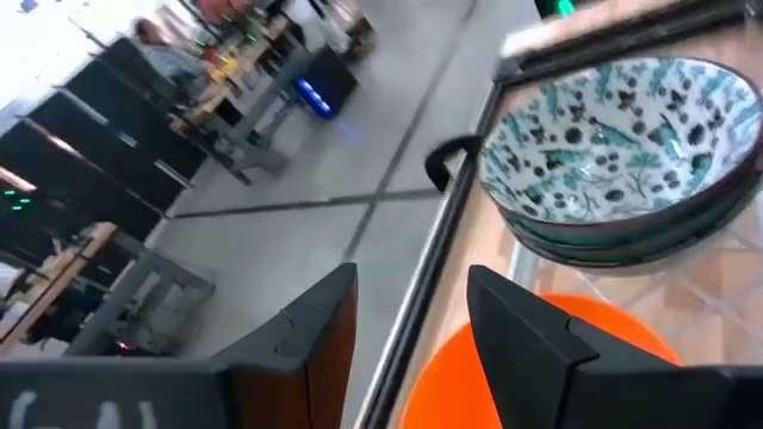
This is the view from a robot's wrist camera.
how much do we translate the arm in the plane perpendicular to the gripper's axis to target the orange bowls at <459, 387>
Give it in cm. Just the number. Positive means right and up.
(2.7, -9.1)
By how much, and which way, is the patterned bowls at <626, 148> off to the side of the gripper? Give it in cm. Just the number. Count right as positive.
12.9
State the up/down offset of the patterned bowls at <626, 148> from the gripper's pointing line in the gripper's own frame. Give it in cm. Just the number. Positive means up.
1.8
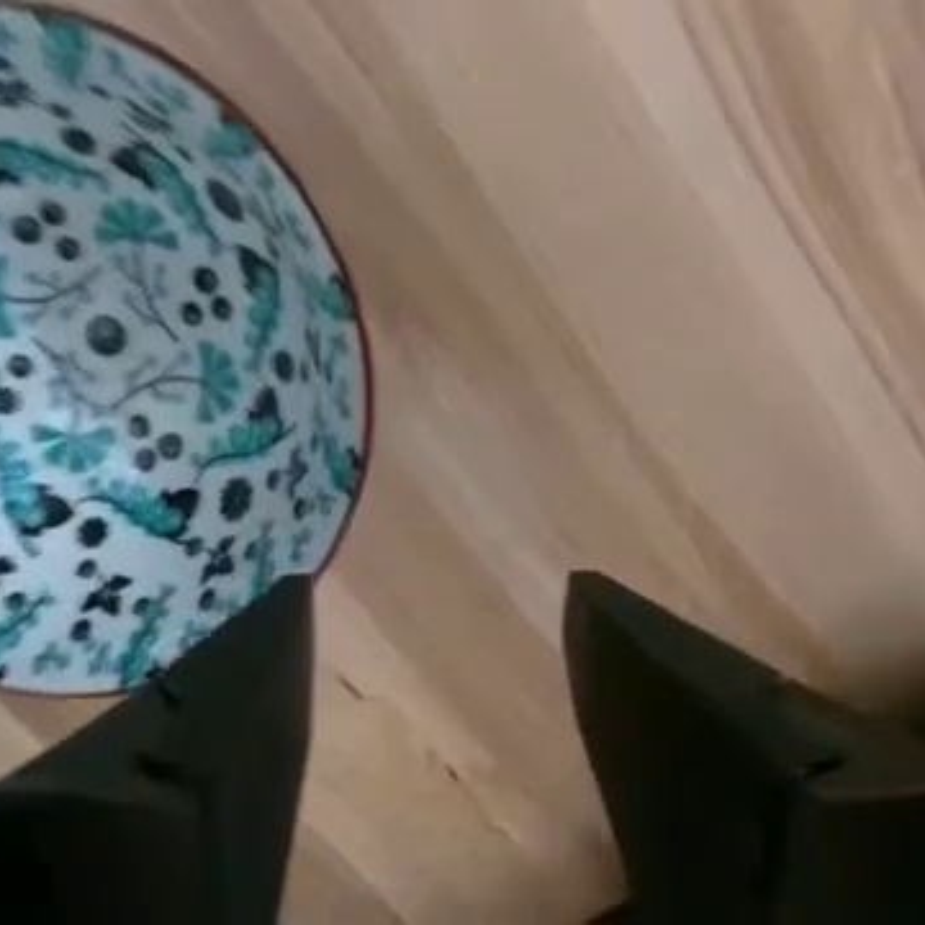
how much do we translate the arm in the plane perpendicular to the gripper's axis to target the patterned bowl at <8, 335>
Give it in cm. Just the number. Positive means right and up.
(-8.7, 2.0)
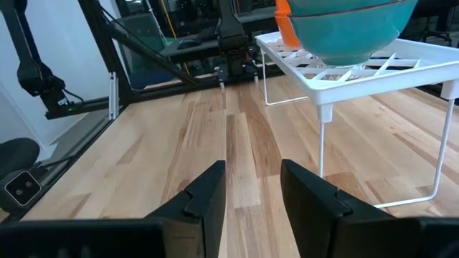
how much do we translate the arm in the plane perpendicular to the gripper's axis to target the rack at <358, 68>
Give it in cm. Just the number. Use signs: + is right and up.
(11.0, 3.3)
